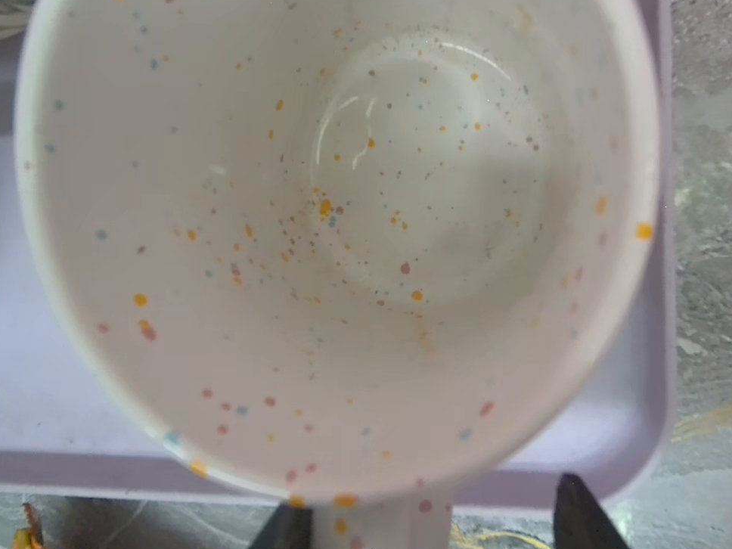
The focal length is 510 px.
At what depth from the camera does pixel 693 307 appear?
14.4 cm

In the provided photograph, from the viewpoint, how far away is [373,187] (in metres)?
0.15

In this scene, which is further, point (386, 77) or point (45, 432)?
point (45, 432)

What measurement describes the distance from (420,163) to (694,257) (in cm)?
8.6

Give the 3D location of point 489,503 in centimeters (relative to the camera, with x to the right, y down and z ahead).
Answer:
(3.8, 6.4, 15.8)

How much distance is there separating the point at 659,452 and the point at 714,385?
2.8 centimetres

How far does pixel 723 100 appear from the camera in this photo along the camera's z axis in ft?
0.43

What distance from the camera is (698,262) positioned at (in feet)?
0.46

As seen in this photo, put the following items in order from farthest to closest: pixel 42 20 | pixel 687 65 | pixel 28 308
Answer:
pixel 28 308 > pixel 687 65 > pixel 42 20

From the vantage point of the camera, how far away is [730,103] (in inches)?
5.16

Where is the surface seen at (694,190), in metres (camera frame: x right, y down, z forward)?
(0.097, -0.023, 0.138)

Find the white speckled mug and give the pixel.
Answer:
(332, 126)

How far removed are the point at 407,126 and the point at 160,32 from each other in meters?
0.07

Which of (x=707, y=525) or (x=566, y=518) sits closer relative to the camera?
(x=566, y=518)

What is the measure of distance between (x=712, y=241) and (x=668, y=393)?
4.4cm

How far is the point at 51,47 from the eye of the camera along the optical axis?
7.6 cm

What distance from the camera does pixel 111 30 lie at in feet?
0.27

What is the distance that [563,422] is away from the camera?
0.16 meters
